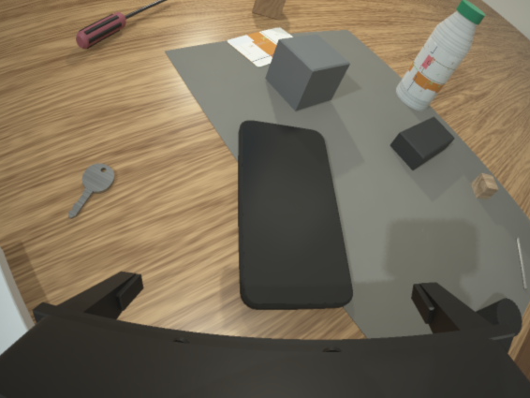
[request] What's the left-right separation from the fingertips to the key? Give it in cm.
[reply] left 12.8
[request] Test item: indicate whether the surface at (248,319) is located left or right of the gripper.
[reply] left
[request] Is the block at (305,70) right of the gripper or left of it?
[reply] right
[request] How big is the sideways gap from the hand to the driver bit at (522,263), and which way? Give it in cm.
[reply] right 23.2
